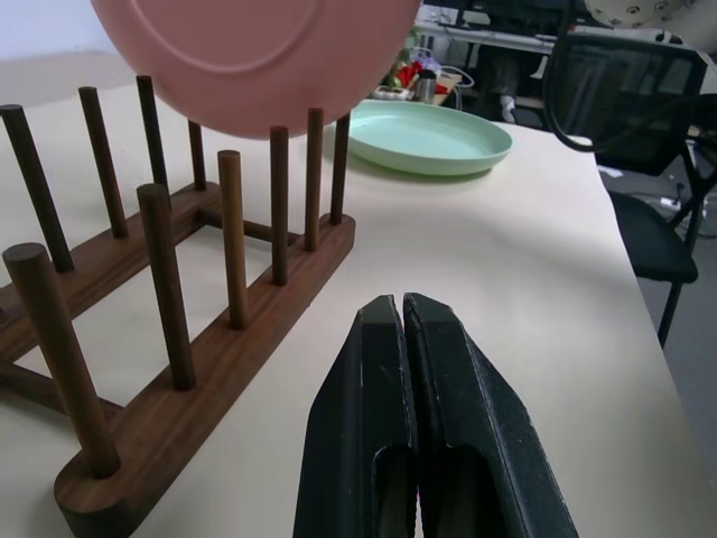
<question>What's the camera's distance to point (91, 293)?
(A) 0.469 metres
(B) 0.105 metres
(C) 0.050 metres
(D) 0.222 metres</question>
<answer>(D)</answer>
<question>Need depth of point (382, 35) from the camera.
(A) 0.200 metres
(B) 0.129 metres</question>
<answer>(A)</answer>
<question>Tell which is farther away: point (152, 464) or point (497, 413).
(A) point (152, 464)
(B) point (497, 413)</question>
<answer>(A)</answer>
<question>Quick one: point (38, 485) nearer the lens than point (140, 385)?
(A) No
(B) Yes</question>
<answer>(B)</answer>
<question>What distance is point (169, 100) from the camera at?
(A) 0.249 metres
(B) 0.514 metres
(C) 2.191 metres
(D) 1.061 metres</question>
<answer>(A)</answer>
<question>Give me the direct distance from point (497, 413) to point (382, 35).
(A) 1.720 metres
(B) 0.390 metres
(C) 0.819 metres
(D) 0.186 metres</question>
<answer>(D)</answer>
